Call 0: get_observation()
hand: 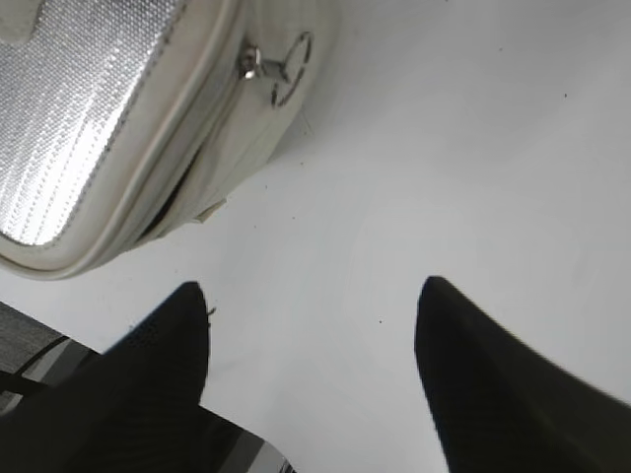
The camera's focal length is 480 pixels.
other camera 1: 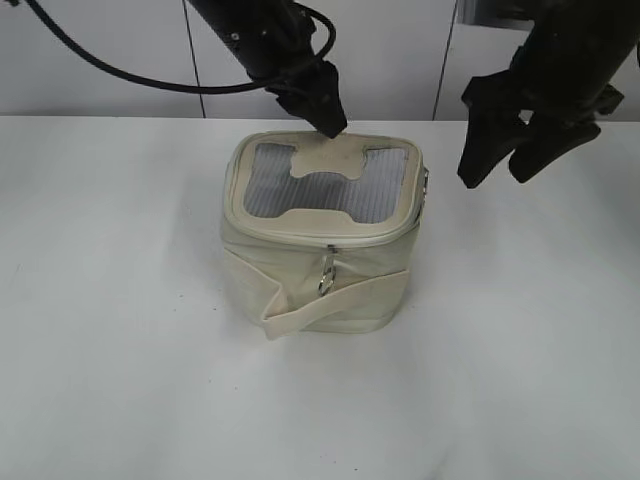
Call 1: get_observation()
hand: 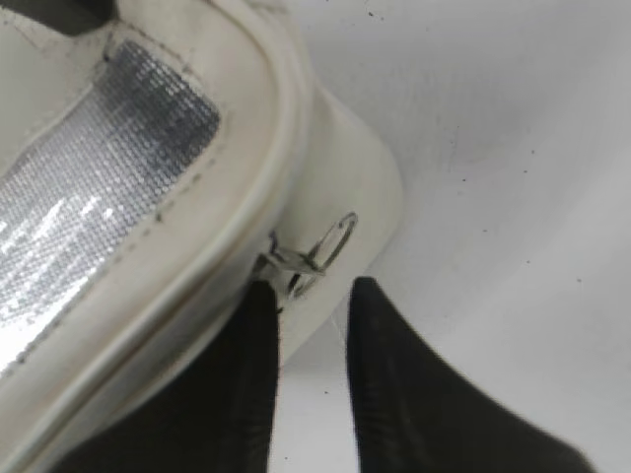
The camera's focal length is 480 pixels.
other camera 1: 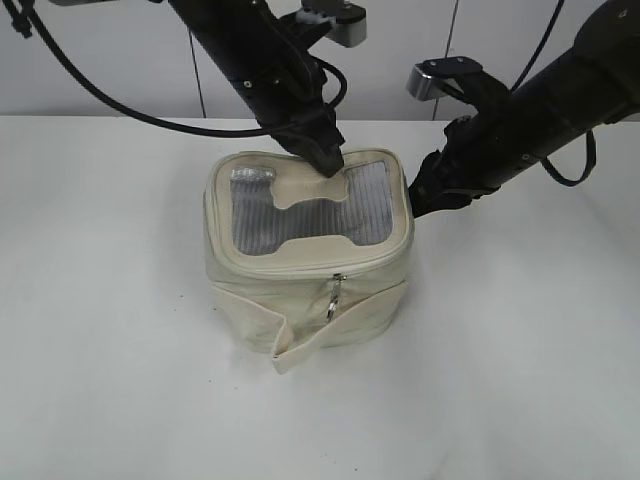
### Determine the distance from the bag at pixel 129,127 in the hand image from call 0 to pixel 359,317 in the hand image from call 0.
approximately 20.6 cm

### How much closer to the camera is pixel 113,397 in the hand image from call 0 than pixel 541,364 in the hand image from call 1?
11.6 cm

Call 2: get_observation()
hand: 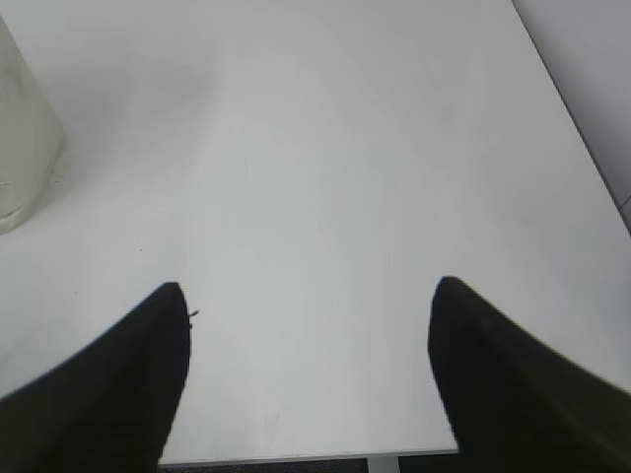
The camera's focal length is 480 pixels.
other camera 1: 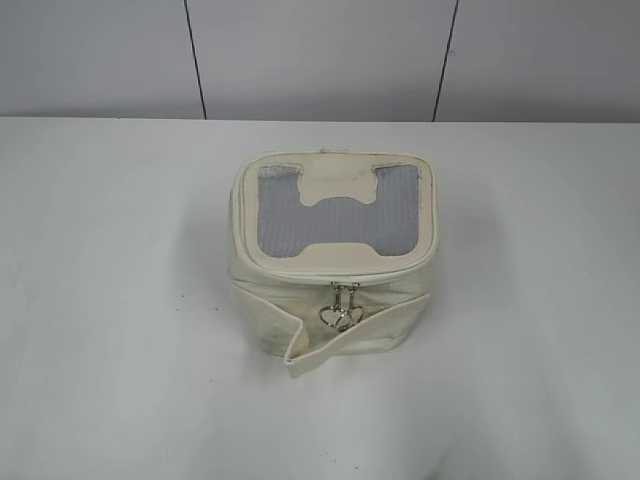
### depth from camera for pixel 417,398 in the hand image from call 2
approximately 32.2 cm

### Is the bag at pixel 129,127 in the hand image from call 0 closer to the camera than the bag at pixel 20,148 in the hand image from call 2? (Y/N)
Y

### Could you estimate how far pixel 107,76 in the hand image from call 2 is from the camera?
approximately 50.2 cm

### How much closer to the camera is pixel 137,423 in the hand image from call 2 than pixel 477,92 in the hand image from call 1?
11.9 cm

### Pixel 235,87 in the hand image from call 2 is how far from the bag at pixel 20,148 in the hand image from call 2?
approximately 20.5 cm

